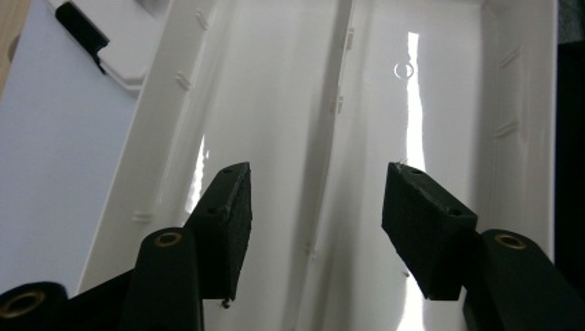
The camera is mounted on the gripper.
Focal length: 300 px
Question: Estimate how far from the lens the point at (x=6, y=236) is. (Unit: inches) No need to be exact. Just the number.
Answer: 10

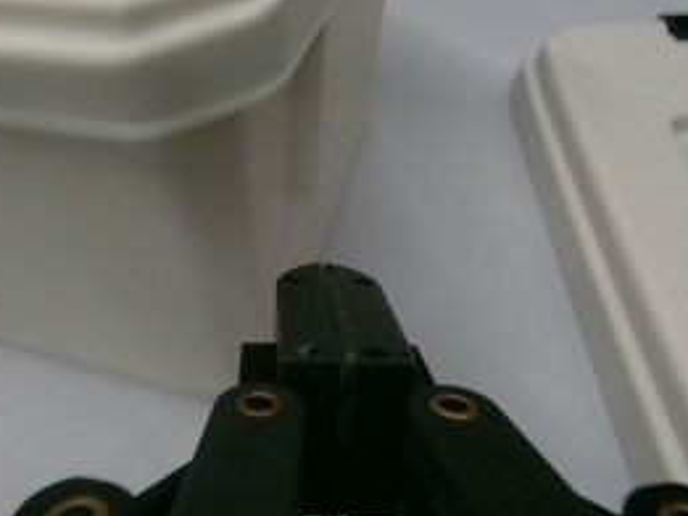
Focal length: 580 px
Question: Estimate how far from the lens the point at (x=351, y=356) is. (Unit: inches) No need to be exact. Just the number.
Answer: 3

